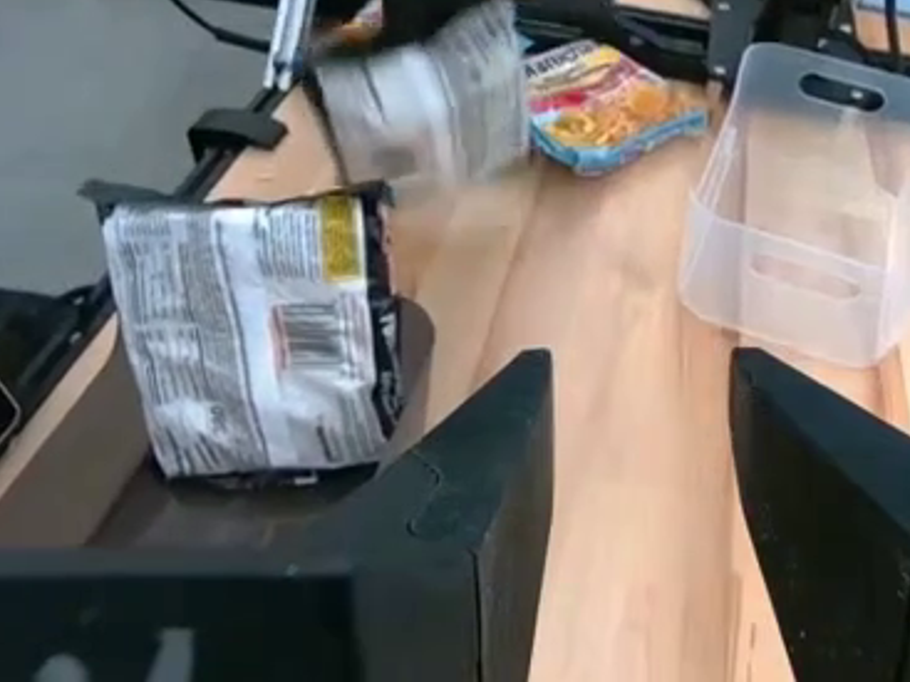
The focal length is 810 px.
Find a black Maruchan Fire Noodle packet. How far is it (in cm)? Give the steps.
Pixel: (251, 283)
Opposite edges: (127, 350), (394, 328)
Size in the image = √((394 - 127)² + (350 - 328)²) = 268 px
Real size ≈ 10.6 cm
Depth = focal length · real size / size in the image = 810 · 10.6 / 268 = 32.0 cm
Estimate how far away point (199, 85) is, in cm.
199.3
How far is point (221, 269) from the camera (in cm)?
30.6
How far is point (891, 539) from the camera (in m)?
0.064
